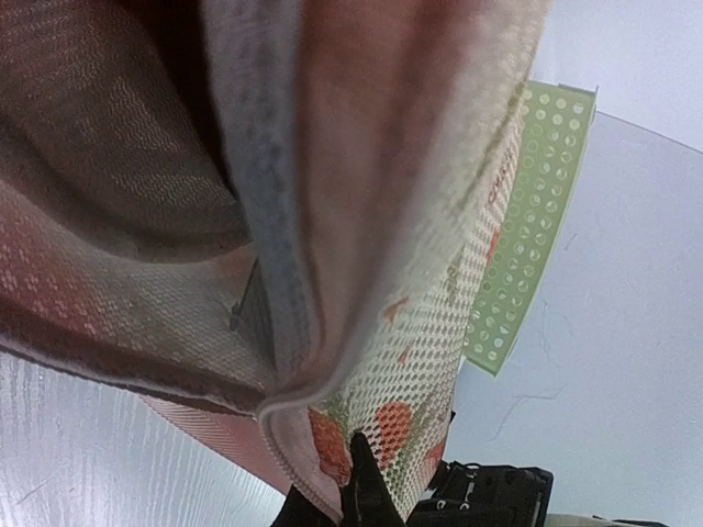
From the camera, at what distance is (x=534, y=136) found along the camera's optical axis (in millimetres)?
282

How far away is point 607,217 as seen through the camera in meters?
0.640

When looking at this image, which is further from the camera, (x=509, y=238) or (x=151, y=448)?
(x=509, y=238)

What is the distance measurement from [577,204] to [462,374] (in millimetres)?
439

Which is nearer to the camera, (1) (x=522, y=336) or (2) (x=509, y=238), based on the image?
(2) (x=509, y=238)

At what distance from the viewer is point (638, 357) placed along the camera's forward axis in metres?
0.575

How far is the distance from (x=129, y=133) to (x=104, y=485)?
0.121 metres

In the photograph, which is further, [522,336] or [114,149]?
[522,336]

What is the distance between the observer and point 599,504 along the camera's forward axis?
55.7 cm

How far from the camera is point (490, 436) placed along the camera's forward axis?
71.0cm

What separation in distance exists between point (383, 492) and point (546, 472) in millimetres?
159

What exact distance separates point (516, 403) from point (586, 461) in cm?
21.5

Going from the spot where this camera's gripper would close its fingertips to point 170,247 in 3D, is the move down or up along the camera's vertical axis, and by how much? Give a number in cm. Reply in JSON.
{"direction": "up", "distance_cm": 5.5}

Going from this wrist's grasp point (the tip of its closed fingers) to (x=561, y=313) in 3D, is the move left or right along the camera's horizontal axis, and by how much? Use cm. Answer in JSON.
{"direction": "right", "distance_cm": 44.8}

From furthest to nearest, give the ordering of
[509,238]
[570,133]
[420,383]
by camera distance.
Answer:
[509,238] > [570,133] > [420,383]

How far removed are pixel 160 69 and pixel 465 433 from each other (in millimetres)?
853

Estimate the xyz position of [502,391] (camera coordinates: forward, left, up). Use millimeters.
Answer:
(713, -339, -283)

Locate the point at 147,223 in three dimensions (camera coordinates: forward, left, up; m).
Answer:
(0.080, 0.046, 0.008)

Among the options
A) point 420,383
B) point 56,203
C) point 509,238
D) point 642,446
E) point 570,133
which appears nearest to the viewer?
point 56,203

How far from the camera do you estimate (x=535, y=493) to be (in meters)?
0.152

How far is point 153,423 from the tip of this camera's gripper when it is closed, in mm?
69

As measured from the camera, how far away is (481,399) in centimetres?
73.3

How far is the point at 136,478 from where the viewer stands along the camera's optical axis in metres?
0.113

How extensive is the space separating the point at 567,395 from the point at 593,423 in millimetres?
90

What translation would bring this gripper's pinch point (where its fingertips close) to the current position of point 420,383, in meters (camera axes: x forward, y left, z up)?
(0.009, -0.023, 0.017)

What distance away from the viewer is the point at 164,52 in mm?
69

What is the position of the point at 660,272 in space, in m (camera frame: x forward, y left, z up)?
(0.570, -0.644, -0.030)
